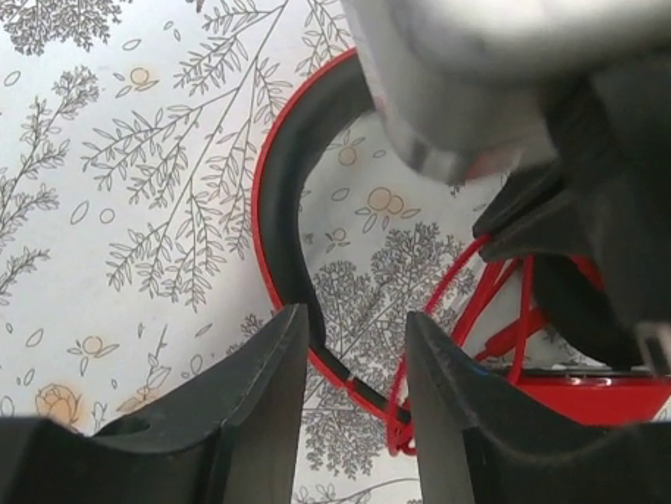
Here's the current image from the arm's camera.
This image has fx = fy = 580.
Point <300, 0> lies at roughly 0.259 meters from the camera.
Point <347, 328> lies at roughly 0.260 meters from the camera.
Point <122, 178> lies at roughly 0.251 meters from the camera.
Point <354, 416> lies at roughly 0.260 meters from the camera.
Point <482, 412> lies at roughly 0.077 meters from the camera.
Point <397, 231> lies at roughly 0.263 meters from the camera.
